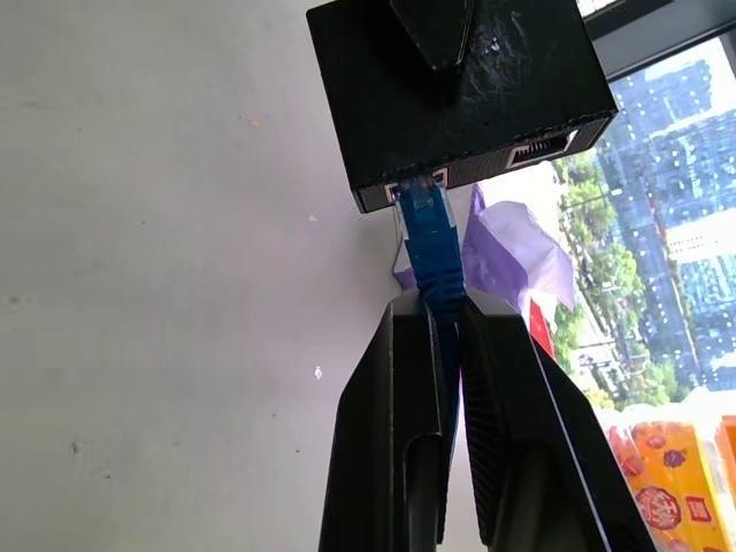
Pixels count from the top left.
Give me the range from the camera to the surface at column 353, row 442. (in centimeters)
6.3
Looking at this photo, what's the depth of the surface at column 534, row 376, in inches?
2.6
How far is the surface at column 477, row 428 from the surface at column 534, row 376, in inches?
0.5
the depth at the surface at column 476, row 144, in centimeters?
8.9
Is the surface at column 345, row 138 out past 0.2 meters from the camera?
No.
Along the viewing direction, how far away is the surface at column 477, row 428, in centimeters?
7.1
